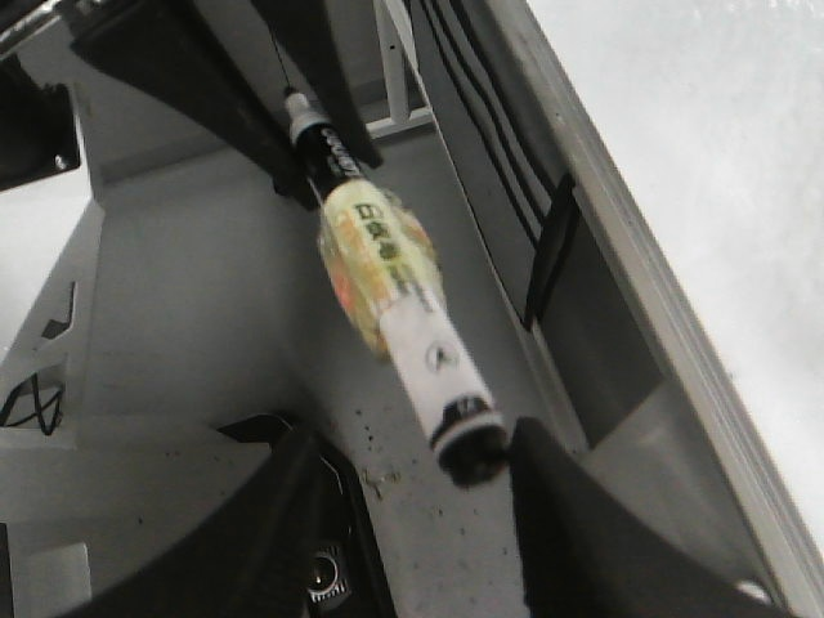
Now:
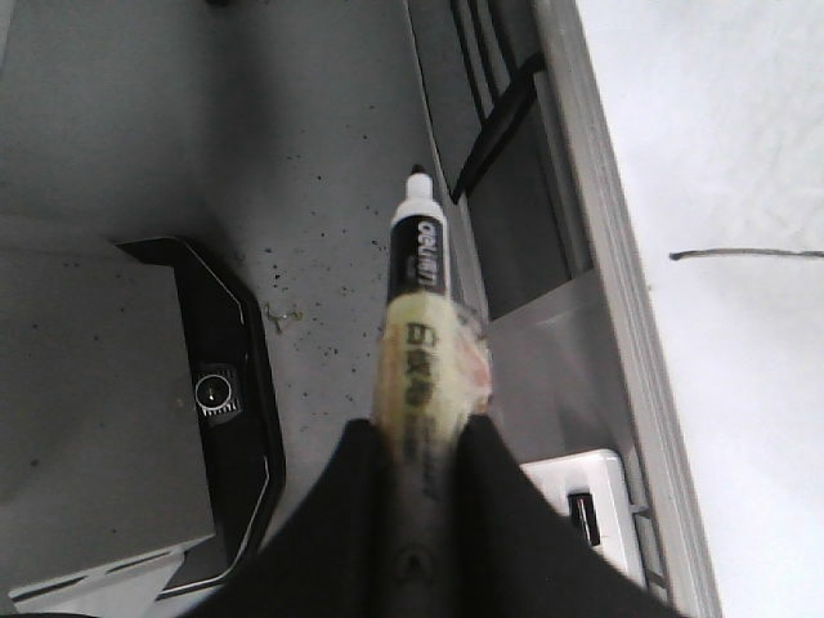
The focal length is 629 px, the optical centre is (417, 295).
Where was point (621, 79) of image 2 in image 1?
[645, 170]
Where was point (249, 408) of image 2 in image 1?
[358, 589]
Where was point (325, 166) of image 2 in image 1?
hidden
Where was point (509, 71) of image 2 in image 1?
[548, 192]
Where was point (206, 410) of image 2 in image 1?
[314, 595]
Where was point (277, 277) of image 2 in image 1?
[370, 438]
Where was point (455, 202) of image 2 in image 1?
[527, 329]
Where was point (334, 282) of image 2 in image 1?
hidden
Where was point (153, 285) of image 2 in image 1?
[250, 463]
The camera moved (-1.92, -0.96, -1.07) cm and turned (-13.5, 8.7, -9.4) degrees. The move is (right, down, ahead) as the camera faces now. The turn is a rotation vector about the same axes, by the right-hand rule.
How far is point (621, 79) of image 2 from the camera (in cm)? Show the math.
Same point in image 1: (645, 170)
Lens distortion: small
With the camera's turn undone = (645, 170) rotated by (13.5, -8.7, 9.4) degrees = (584, 49)
Shift in x = 584 - 621 = -37 px
Pixels from centre = 584 - 417 = 167 px
Depth = (focal length × move right - pixels from centre × move ahead) / shift = (629 × (-1.92) - 167 × (-1.07)) / (-37) = (-1207.68 - (-178.69)) / (-37) = -1028.99 / (-37) = 27.8 cm
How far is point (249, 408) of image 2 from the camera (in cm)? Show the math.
Same point in image 1: (358, 589)
Lens distortion: small
With the camera's turn undone = (358, 589) rotated by (13.5, -8.7, 9.4) degrees = (234, 410)
Shift in x = 234 - 249 = -15 px
Pixels from centre = 234 - 417 = -183 px
Depth = (focal length × move right - pixels from centre × move ahead) / shift = (629 × (-1.92) - (-183) × (-1.07)) / (-15) = (-1207.68 - 195.81) / (-15) = -1403.49 / (-15) = 93.6 cm
